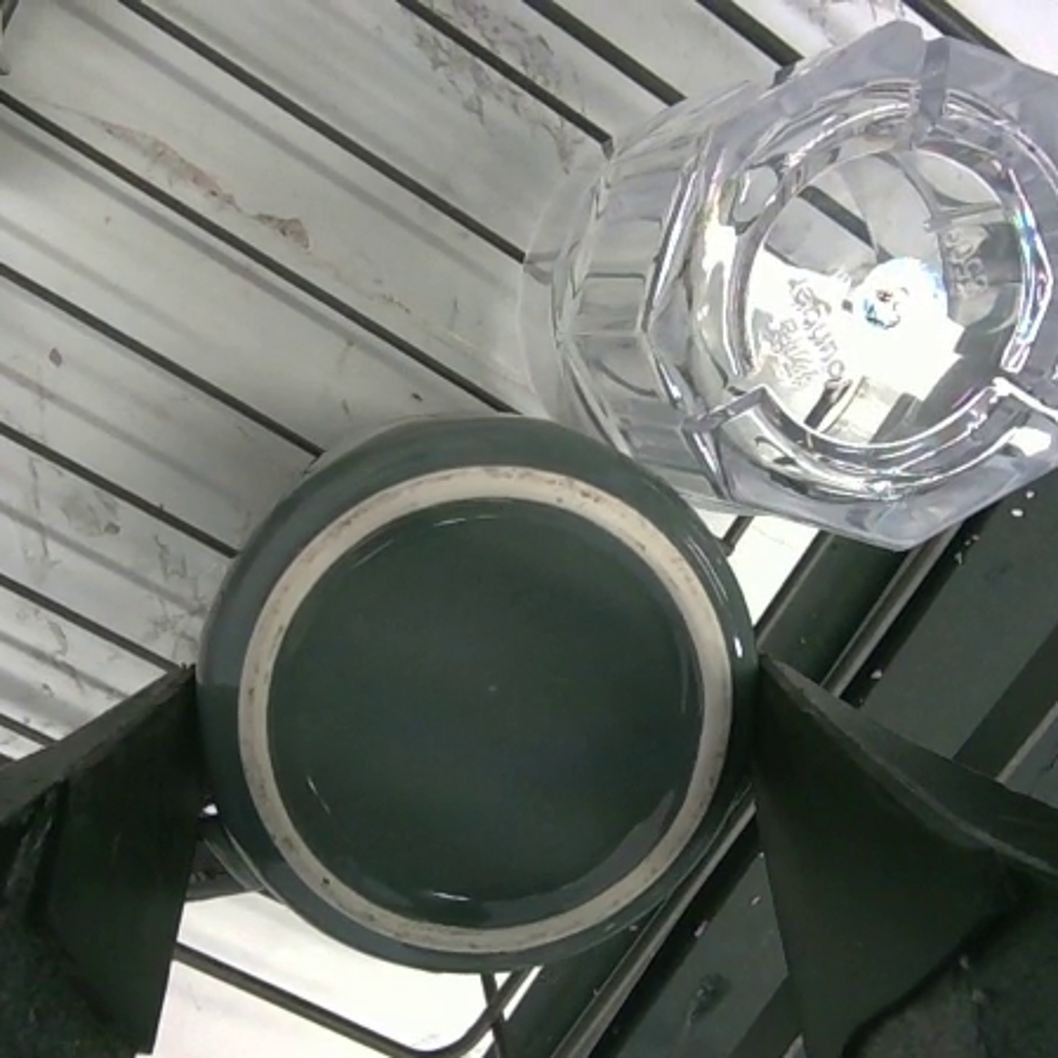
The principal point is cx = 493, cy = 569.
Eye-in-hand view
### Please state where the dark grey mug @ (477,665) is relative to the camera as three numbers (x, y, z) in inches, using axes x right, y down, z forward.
(-0.1, 0.5, 4.9)

